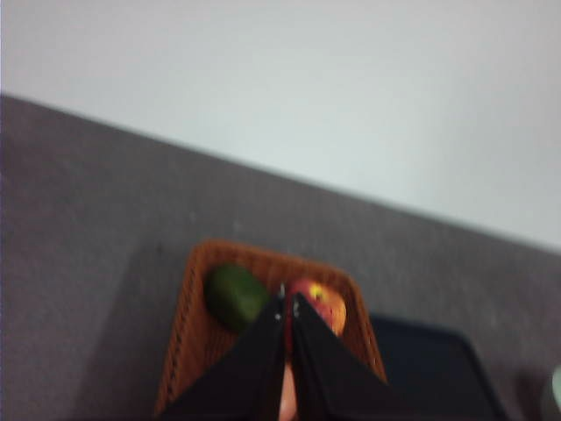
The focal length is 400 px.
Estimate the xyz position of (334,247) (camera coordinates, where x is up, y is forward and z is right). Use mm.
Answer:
(-60, 628, 67)

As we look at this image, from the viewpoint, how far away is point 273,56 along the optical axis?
64.4 cm

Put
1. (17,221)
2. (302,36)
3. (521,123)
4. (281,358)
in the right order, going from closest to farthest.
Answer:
(281,358) → (17,221) → (302,36) → (521,123)

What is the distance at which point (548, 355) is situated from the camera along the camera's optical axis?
599mm

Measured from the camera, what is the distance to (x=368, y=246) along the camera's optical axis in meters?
0.668

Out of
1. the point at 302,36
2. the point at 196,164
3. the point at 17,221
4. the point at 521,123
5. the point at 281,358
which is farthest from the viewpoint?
the point at 521,123

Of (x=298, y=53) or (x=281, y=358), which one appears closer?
(x=281, y=358)

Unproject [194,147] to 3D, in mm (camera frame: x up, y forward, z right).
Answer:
(113, 722, -177)

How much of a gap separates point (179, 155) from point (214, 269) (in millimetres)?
327

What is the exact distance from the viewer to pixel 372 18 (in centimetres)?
62.3

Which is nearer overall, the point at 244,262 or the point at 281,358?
the point at 281,358

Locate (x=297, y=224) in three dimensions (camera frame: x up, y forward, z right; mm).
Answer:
(-23, 644, 9)

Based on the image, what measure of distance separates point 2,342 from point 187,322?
0.157 m

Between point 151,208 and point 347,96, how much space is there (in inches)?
14.87

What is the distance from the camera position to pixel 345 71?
0.666 metres

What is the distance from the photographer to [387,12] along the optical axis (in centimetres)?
62.1

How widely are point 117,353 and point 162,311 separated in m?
0.063

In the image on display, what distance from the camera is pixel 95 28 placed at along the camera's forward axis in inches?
23.65

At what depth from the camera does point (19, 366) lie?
12.94 inches

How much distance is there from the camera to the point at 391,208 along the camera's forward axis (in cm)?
81.6

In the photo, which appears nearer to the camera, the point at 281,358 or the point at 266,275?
the point at 281,358

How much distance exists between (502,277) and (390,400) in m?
0.776

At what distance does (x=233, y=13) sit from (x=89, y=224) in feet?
1.218
